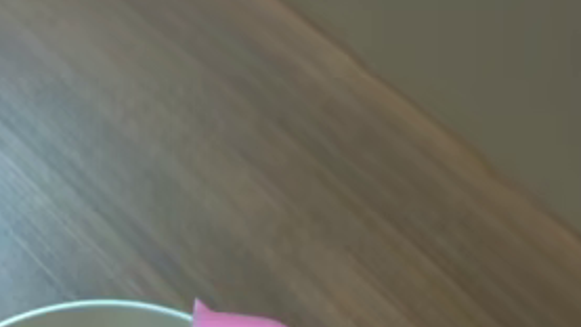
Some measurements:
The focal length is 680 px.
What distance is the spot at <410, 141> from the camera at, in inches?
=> 19.0in
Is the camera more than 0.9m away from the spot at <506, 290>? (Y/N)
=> N
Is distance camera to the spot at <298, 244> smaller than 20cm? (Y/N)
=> N
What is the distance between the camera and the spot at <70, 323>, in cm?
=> 24.8cm
